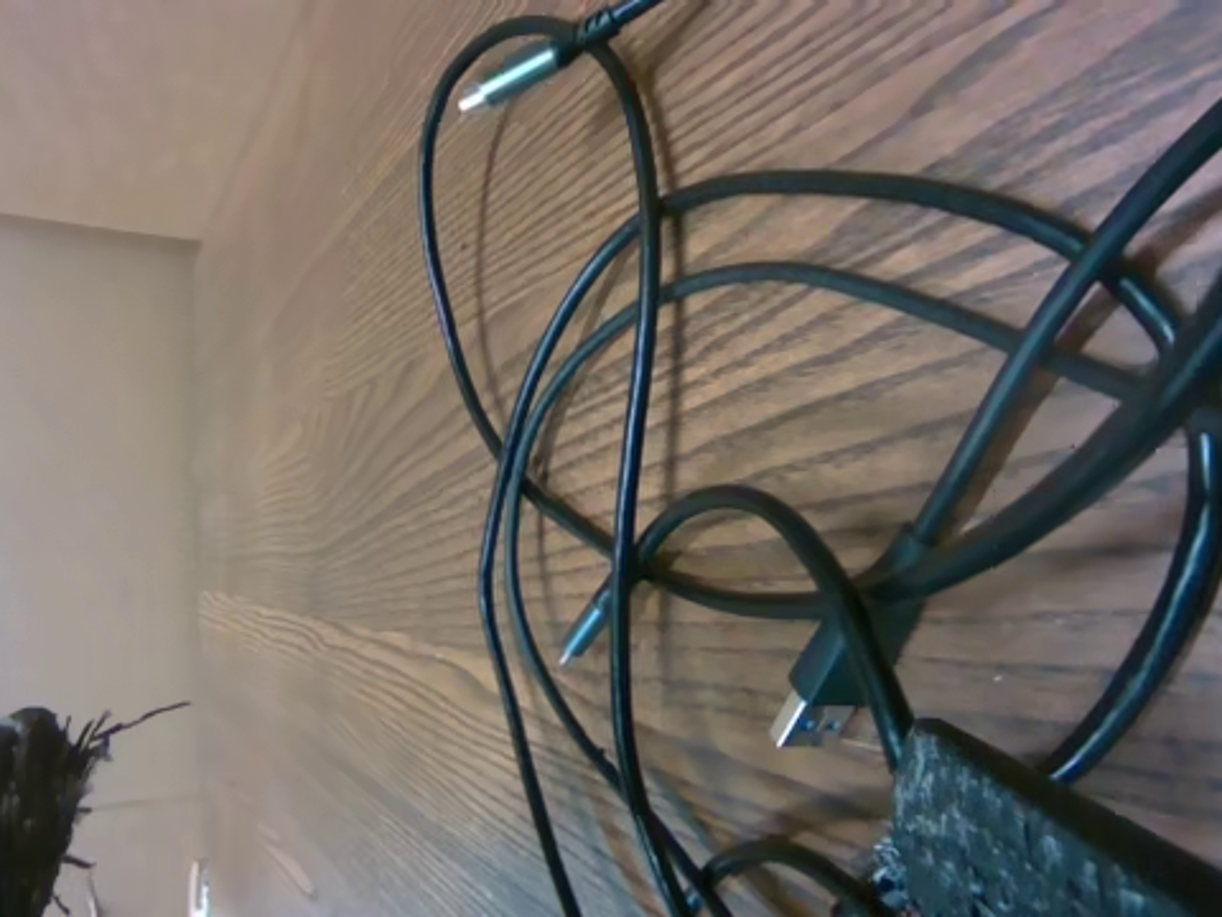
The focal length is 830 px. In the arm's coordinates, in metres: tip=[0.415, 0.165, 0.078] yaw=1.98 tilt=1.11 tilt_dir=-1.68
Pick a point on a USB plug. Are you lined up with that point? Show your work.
USB plug: at (808, 709)
Going straight down, the gripper lands at: (960, 670)
Offset right in the image ≈ -0.025 m
Offset up in the image ≈ -0.011 m
Image right, in the arm's axes = (cos(yaw), sin(yaw)) = (cos(1.98), sin(1.98)) = (-0.398, 0.917)
Image up, in the arm's axes = (-sin(yaw), cos(yaw)) = (-0.917, -0.398)
Move = offset right · image right + offset up · image up = -0.025 · (-0.398, 0.917) + (-0.011) · (-0.917, -0.398) = (0.020, -0.019) m
Goal = tip + move = (0.415, 0.165) + (0.020, -0.019) = (0.435, 0.146) m
Length of the move = √(0.020² + (-0.019)²) = 0.028 m
Lined up (within 0.02 m)? 0.028 ≥ 0.02, so no
